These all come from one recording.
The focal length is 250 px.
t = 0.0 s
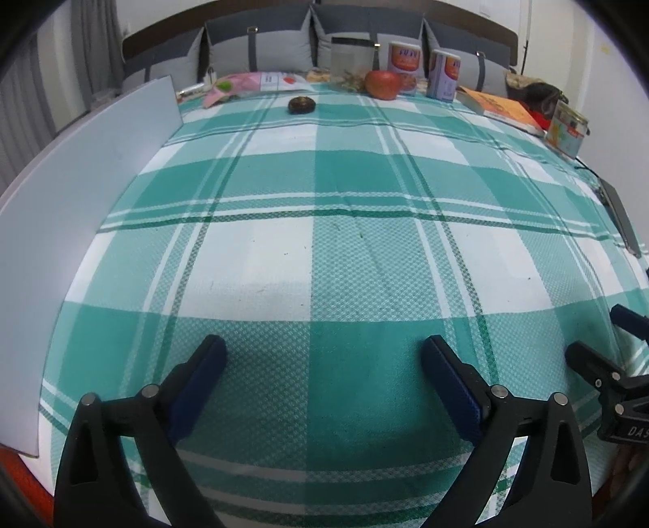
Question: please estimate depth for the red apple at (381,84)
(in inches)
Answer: 13.3 inches

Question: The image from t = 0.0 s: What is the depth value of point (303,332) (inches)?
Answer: 4.6 inches

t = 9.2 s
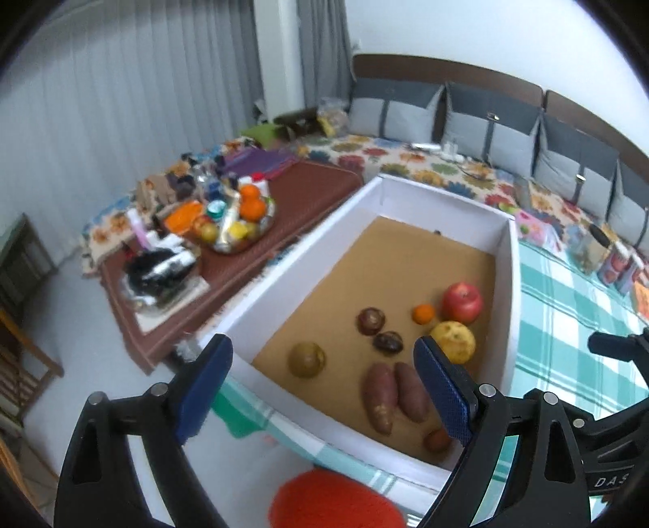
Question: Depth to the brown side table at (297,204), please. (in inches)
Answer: 30.9 inches

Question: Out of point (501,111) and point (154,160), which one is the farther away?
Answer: point (154,160)

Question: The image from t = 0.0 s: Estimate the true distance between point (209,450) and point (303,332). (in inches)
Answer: 2.9 inches

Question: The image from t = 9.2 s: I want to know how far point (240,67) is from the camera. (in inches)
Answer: 85.4 inches

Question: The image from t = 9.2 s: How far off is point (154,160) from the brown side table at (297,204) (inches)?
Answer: 89.8 inches

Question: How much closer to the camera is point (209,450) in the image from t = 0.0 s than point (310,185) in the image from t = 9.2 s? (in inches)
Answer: 31.4 inches

